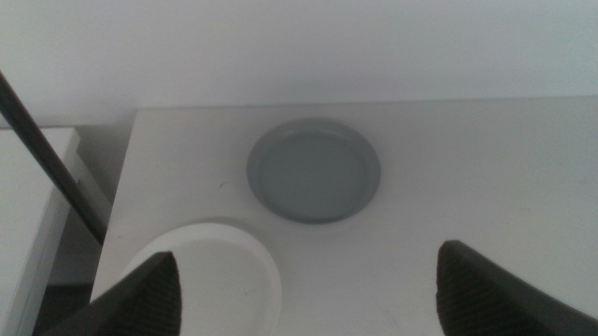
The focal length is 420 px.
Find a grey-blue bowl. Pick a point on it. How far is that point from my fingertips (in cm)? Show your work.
Where the fingertips would meet: pixel (312, 278), depth ≈ 11.9 cm
Grey-blue bowl: pixel (314, 170), depth ≈ 60.5 cm
Ahead = object depth - fingertip depth = 60.5 - 11.9 = 48.6 cm
Right of the fingertips ≈ 1.9 cm
Down from the fingertips ≈ -2.8 cm
Straight-line distance = √(ahead² + right² + down²) = √(48.6² + 1.9² + (-2.8)²) = 48.7 cm
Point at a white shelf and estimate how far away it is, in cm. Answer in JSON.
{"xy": [27, 215], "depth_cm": 55.1}
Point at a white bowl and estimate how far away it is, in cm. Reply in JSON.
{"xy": [210, 279], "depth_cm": 50.4}
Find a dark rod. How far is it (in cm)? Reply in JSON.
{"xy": [47, 148], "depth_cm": 43.1}
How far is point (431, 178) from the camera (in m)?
0.605
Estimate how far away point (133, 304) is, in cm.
8.8
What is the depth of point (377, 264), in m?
0.516
